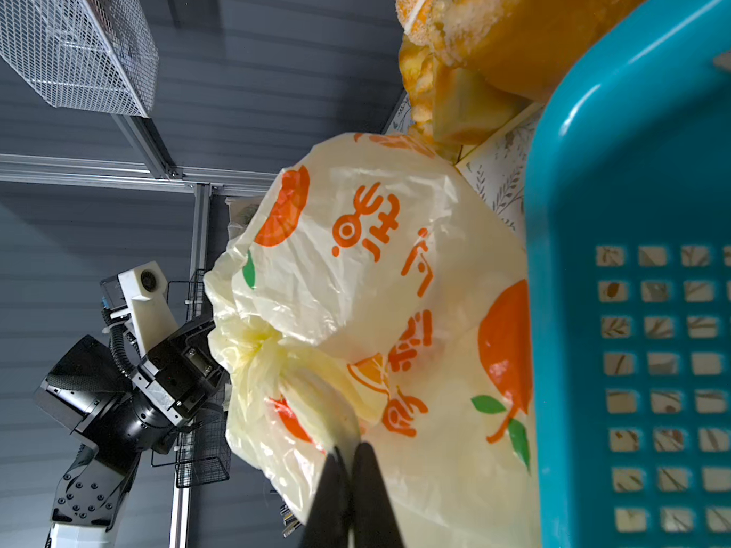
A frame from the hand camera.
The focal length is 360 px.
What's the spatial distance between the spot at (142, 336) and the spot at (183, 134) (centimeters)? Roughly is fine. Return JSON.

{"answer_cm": 52}

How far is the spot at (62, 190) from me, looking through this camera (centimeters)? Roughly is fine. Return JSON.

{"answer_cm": 79}

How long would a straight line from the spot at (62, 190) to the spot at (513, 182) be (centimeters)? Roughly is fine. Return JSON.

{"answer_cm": 96}

